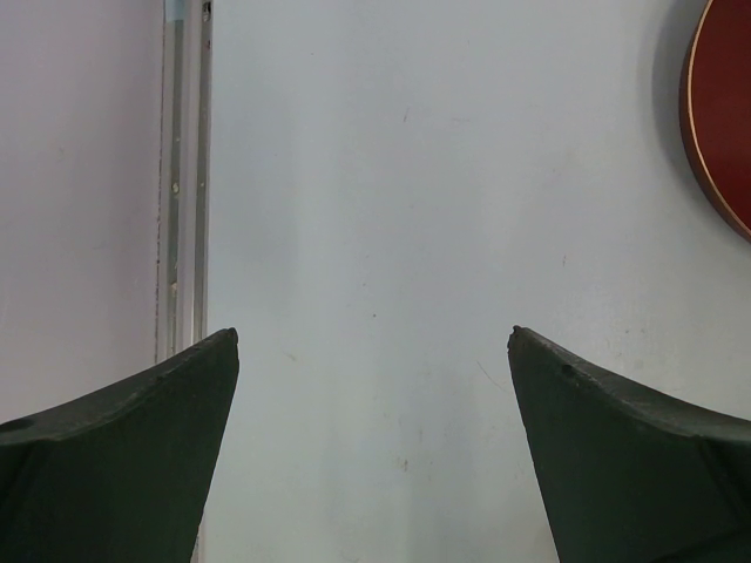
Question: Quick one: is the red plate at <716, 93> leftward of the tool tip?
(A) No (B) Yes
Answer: (A)

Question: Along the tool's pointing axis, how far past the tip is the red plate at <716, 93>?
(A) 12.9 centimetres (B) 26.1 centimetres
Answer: (B)

